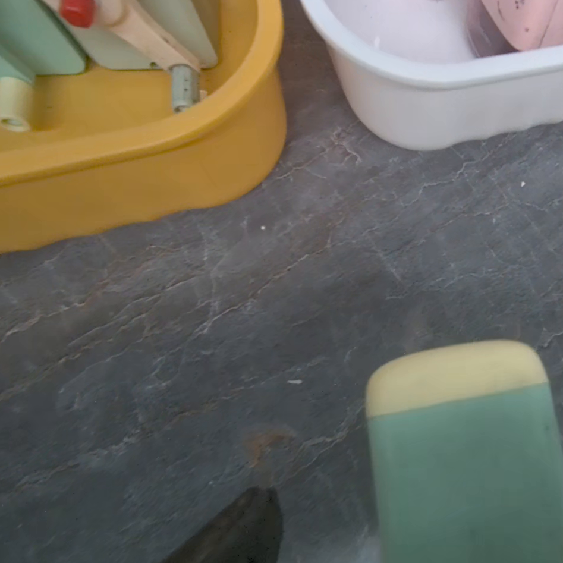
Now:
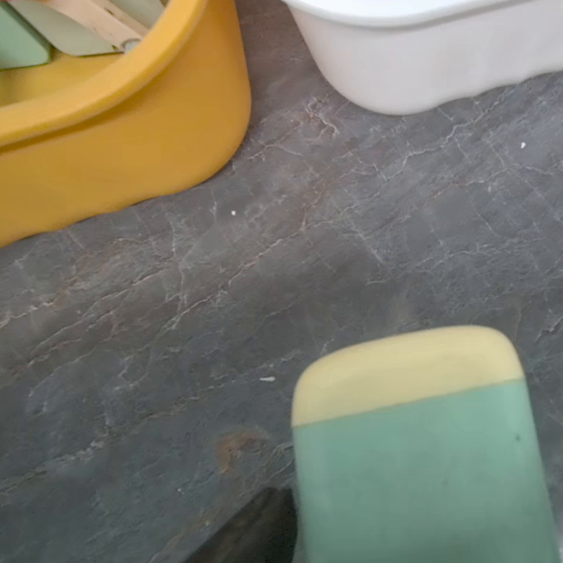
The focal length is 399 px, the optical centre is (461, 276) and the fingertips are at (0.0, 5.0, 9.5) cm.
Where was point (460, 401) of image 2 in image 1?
[507, 399]
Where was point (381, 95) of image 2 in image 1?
[408, 136]
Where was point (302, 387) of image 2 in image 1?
[375, 384]
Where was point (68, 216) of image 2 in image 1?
[110, 223]
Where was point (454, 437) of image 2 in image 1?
[501, 427]
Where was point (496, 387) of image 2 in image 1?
[531, 388]
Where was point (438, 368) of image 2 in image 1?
[485, 372]
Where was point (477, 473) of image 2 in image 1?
[518, 455]
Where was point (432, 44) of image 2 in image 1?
[460, 101]
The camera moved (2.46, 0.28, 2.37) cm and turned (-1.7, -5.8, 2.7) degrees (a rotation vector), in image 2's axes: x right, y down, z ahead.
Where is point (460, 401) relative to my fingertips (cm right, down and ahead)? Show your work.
Same point in image 1: (507, 399)
Lens distortion: small
With the camera's turn undone = (507, 399) rotated by (1.7, 5.8, -2.7) degrees = (554, 385)
Shift in x = 554 - 460 = 94 px
Pixels from centre = 554 - 461 = 93 px
Depth = (focal length * move right - pixels from centre * move ahead) / shift = (399 * 2.46 - 93 * 2.37) / 94 = (981.54 - 220.41) / 94 = 761.13 / 94 = 8.1 cm
Right of the camera = (x - centre x) * depth / focal length = (460 - 461) * 8.1 / 399 = 0.0 cm
Down from the camera = (y - centre y) * depth / focal length = (401 - 276) * 8.1 / 399 = 2.5 cm
Offset = (right, down, depth) - fingertips = (0.0, 2.5, 8.1) - (0.0, 5.0, 9.5) = (0.0, -2.5, -1.4) cm
If I closed now, would that point be between the fingertips? no
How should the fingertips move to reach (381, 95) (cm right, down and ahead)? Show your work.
Same point in image 1: (408, 136)
Lens distortion: small
With the camera's turn undone = (408, 136) rotated by (1.7, 5.8, -2.7) degrees = (442, 126)
Shift in x = 442 - 381 = 61 px
Pixels from centre = 442 - 461 = -19 px
Depth = (focal length * move right - pixels from centre * move ahead) / shift = (399 * 2.46 - (-19) * 2.37) / 61 = (981.54 - (-45.03)) / 61 = 1026.57 / 61 = 16.8 cm
Right of the camera ~ -3.4 cm
Down from the camera ~ -7.2 cm
Offset = (right, down, depth) - fingertips = (-3.4, -7.2, 16.8) - (0.0, 5.0, 9.5) = (-3.4, -12.2, 7.3) cm
If I closed now, would that point be between the fingertips? no
